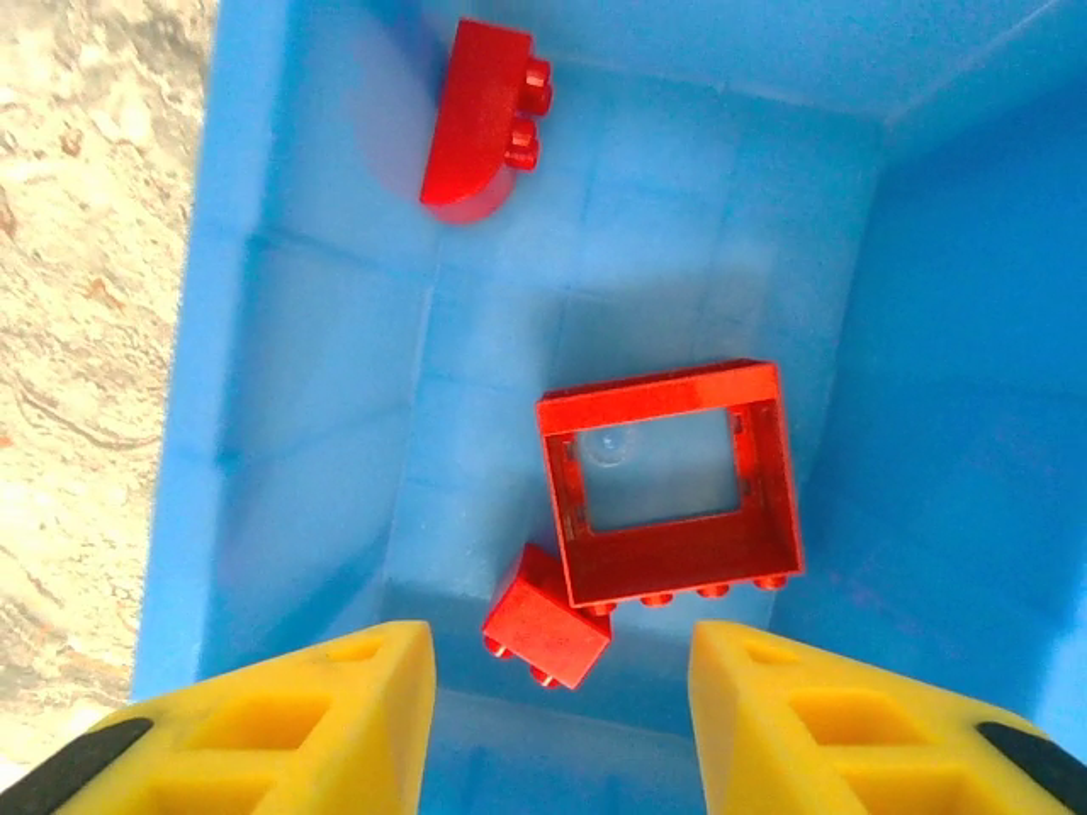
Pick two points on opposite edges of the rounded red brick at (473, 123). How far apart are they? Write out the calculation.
Actual size ~ 2.7 cm
Endpoints: (437, 115), (538, 138)
Size in pixels = sqrt((538 - 437)**2 + (138 - 115)**2) = 104 px
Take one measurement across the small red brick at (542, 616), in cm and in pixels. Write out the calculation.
Actual size ~ 3.2 cm
Endpoints: (502, 592), (602, 654)
Size in pixels = sqrt((602 - 502)**2 + (654 - 592)**2) = 118 px
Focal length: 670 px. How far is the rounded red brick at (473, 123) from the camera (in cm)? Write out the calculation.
Depth = focal length * actual size / size in pixels = 670 * 2.7 / 104 = 17.4 cm
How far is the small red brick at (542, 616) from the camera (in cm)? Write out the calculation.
Depth = focal length * actual size / size in pixels = 670 * 3.2 / 118 = 18.2 cm
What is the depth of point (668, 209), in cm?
20.0
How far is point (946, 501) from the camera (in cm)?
13.8
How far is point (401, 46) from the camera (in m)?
0.141
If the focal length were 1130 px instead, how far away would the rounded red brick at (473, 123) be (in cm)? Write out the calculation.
Depth = focal length * actual size / size in pixels = 1130 * 2.7 / 104 = 29.3 cm
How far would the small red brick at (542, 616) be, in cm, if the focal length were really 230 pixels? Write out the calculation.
Depth = focal length * actual size / size in pixels = 230 * 3.2 / 118 = 6.2 cm
